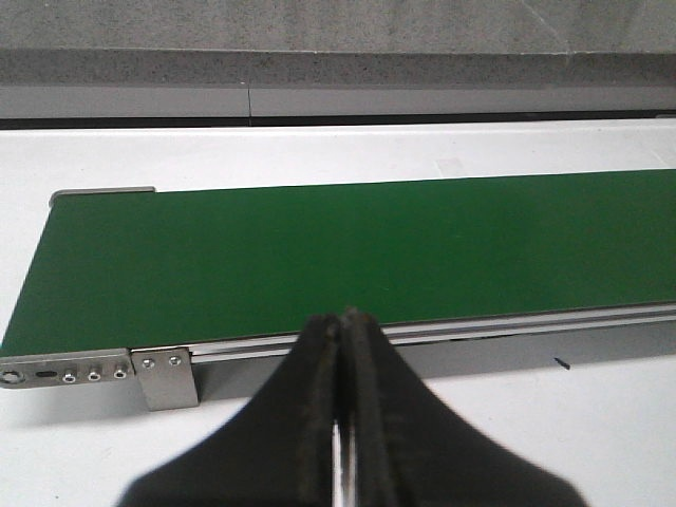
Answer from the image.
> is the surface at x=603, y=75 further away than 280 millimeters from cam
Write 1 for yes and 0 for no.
1
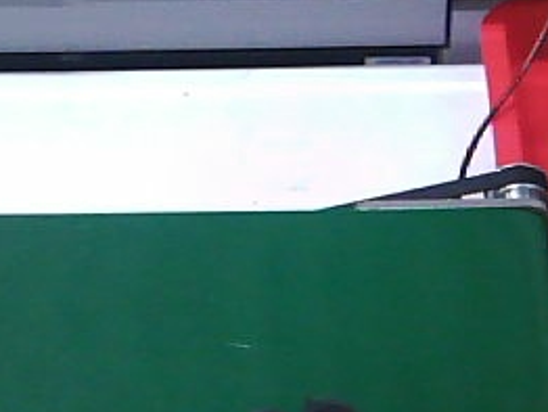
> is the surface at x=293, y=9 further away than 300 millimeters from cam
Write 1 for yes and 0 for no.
1
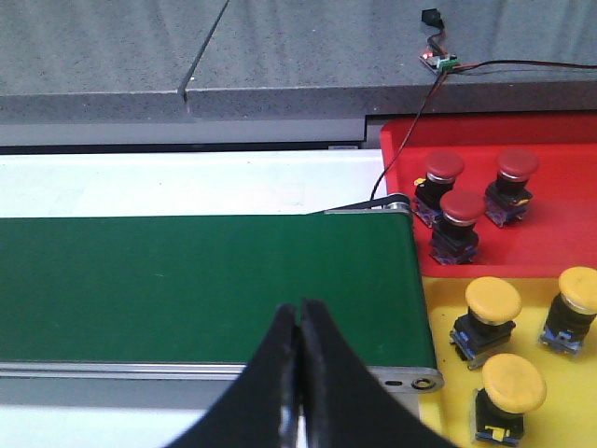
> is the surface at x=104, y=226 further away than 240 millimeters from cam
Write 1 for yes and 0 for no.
1
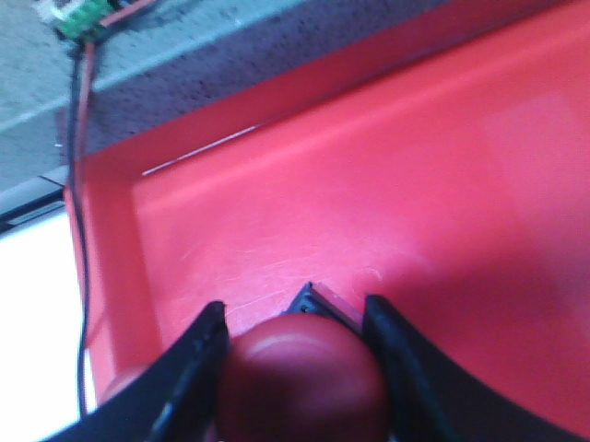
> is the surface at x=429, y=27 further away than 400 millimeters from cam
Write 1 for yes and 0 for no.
0
